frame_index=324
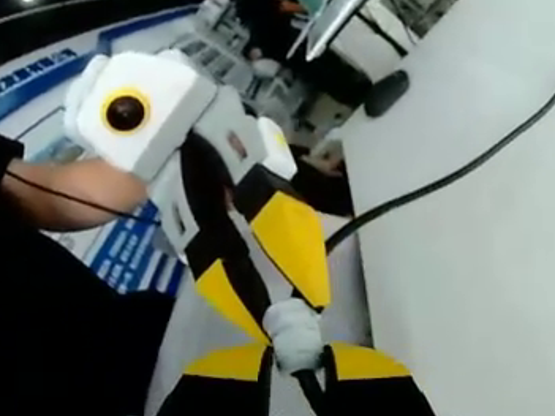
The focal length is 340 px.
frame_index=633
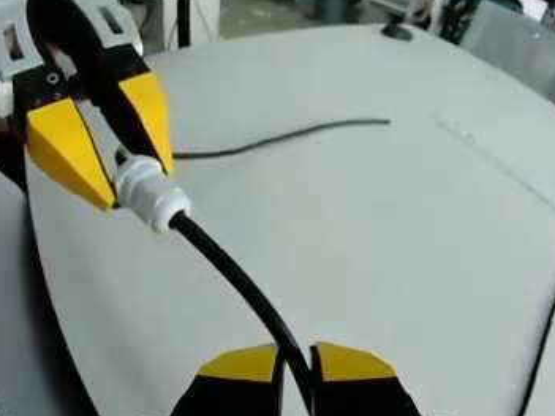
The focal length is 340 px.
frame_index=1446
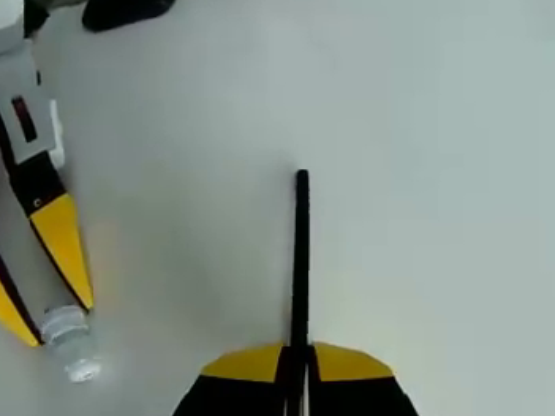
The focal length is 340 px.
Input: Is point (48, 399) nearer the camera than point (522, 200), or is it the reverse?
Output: point (48, 399)
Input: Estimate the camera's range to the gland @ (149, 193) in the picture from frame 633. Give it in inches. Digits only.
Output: 4.8
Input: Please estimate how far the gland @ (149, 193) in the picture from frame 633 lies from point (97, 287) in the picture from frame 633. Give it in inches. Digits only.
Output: 6.9
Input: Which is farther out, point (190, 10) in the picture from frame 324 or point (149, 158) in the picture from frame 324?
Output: point (190, 10) in the picture from frame 324
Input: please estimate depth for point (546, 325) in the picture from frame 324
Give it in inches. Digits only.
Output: 5.7
